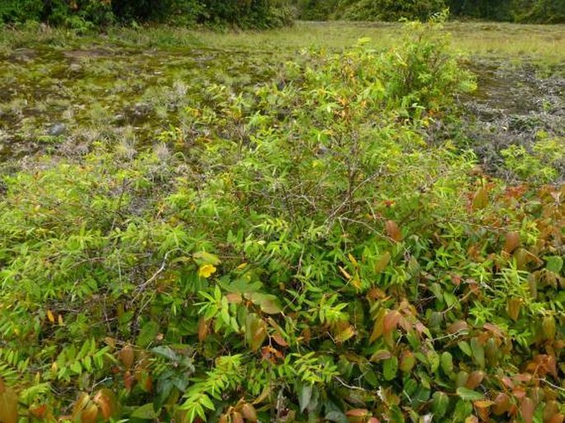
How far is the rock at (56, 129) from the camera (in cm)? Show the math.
Edge pixels: (48, 132), (66, 127)
True size ≈ 20.9 cm
Size in pixels = √((66 − 48)² + (132 − 127)²) = 19 px
Focal length ≈ 480 px
Depth = focal length × true size / size in pixels = 480 × 20.9 / 19 = 528.0 cm
